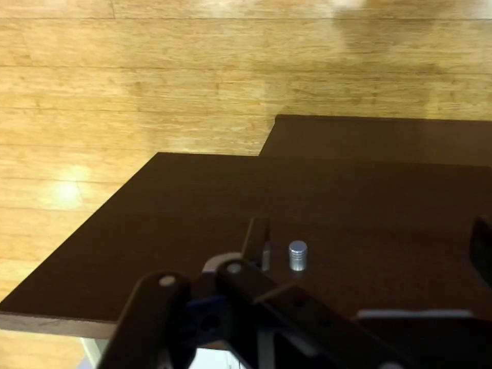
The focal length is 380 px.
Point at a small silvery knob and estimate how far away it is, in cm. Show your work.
Location: (298, 254)
Edges: (297, 240), (297, 271)
Span in pixels = 271 - 240 = 31 px
Real span ≈ 2.1 cm
Depth = focal length · real span / span in pixels = 380 · 2.1 / 31 = 25.7 cm
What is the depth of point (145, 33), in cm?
107.1
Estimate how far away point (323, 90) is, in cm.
109.5
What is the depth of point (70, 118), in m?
1.242
